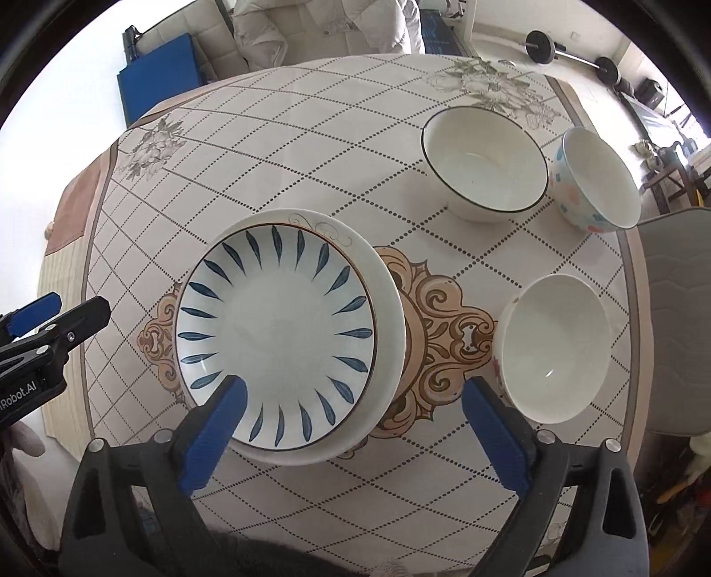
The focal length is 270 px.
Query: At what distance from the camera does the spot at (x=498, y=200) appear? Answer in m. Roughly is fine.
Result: 0.23 m
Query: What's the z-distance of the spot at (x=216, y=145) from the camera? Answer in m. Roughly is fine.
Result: 0.29 m
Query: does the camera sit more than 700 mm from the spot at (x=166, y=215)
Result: no
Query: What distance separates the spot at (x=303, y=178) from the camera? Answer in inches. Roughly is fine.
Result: 10 in
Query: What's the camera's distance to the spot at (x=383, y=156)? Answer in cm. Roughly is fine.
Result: 25 cm
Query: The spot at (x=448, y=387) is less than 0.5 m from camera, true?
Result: yes
